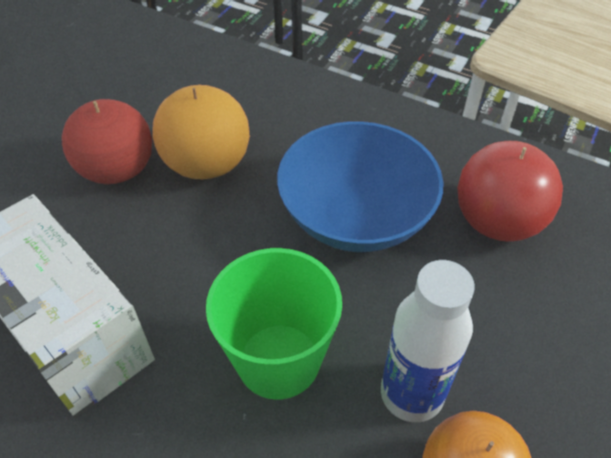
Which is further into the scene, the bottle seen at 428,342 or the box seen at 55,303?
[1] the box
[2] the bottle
1
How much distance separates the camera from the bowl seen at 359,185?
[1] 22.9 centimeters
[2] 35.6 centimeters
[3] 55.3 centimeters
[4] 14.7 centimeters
3
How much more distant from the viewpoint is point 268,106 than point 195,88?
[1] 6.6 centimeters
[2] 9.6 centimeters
2
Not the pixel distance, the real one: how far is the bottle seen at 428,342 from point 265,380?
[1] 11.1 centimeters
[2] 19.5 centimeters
1
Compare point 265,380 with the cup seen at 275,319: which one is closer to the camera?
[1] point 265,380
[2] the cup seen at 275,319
1
